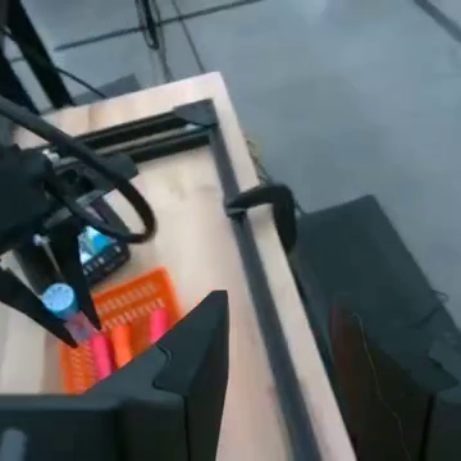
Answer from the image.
(1) If the orange marker at (122, 333) were nudged away from the picture's centre line, which way would it travel, right or left?
Options: right | left
Solution: left
(2) In which direction, right or left, would the orange marker at (122, 333) travel across the frame if it were brought toward the middle?
Options: left | right
Solution: right
